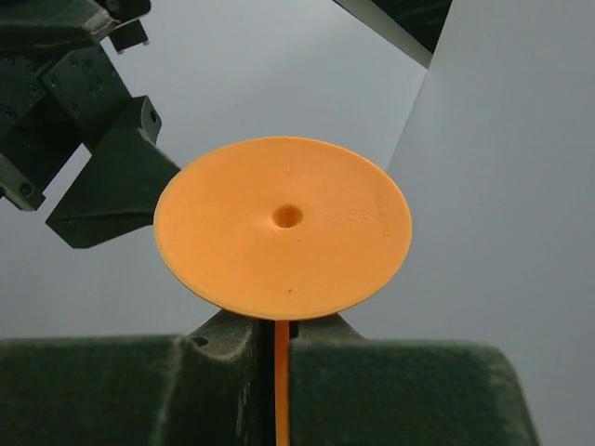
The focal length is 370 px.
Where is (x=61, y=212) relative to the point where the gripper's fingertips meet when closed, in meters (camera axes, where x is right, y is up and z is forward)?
(-0.102, 0.026, 0.014)

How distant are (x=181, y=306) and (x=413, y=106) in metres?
0.598

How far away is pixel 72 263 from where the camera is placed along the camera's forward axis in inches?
21.08

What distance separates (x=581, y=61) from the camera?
489 millimetres

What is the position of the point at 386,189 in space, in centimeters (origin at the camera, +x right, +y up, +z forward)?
(2.6, 1.1, 11.0)

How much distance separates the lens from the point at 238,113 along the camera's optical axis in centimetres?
58.9

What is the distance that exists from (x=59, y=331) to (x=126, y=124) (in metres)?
0.503

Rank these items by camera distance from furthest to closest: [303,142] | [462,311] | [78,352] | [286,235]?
[462,311] → [303,142] → [286,235] → [78,352]

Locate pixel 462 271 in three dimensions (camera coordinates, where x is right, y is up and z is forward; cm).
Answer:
(25.3, -7.2, 56.7)

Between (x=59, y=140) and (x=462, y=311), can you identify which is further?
(x=462, y=311)

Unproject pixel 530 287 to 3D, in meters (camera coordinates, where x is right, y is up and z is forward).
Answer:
(0.304, -0.082, 0.477)

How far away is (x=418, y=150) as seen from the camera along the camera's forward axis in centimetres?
70.5

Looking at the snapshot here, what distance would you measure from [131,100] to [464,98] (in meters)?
0.599

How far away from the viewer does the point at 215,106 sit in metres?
0.569

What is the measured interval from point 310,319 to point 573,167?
1.728 ft

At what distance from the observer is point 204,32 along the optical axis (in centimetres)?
53.5

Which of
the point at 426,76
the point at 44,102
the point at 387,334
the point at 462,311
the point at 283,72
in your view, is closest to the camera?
the point at 44,102

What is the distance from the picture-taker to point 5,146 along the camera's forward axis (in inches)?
6.58

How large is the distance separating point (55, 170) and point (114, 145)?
0.039 metres

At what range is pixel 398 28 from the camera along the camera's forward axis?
2.834m

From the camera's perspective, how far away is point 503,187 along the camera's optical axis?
54.1cm

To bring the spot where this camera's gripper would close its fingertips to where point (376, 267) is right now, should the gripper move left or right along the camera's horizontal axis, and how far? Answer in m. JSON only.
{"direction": "right", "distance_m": 0.025}

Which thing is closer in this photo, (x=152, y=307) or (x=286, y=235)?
(x=286, y=235)

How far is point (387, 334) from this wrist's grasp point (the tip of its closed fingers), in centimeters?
56.6

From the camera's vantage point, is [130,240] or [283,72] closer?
[130,240]

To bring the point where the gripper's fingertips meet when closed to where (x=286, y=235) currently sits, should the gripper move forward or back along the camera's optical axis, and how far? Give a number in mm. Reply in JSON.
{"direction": "back", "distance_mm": 49}

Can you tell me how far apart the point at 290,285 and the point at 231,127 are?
1.770ft
